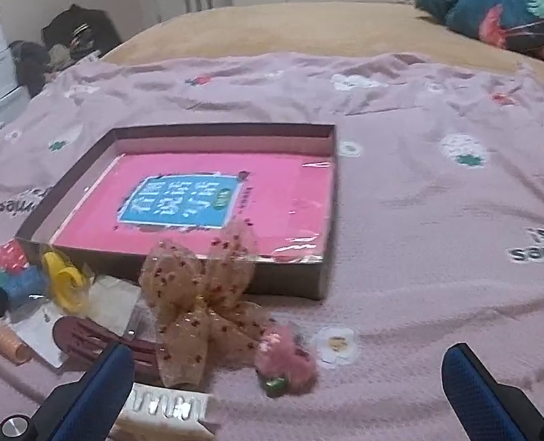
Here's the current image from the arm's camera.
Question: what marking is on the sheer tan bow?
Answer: small dots

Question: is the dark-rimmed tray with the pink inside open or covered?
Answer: open on top

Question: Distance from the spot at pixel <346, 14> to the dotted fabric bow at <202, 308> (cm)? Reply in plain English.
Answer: As the crow flies, the dotted fabric bow at <202, 308> to the spot at pixel <346, 14> is 136.2 cm.

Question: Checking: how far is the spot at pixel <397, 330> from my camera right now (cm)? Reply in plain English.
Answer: The distance between the lens and the spot at pixel <397, 330> is 25.1 cm.

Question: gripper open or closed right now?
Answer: The gripper is open, with its two fingers spread wide apart.

